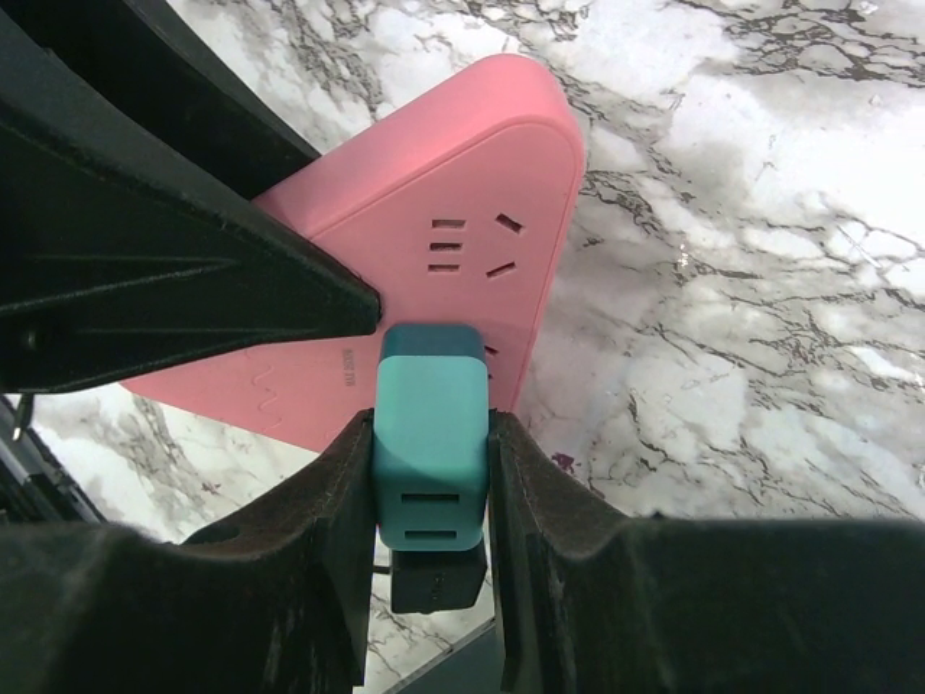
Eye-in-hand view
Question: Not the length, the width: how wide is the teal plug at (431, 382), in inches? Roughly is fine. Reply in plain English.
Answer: For the teal plug at (431, 382), the width is 1 inch.

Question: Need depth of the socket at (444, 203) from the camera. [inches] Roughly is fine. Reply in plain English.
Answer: The distance between the lens and the socket at (444, 203) is 5 inches.

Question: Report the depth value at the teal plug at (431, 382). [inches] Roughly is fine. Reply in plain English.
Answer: The z-distance from the camera to the teal plug at (431, 382) is 5 inches.

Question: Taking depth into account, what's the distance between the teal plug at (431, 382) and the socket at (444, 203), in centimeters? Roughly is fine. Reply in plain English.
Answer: The real-world distance between the teal plug at (431, 382) and the socket at (444, 203) is approximately 4 centimeters.

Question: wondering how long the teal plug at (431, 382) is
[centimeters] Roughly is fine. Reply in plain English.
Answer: A ruler laid along the teal plug at (431, 382) would read about 6 centimeters.

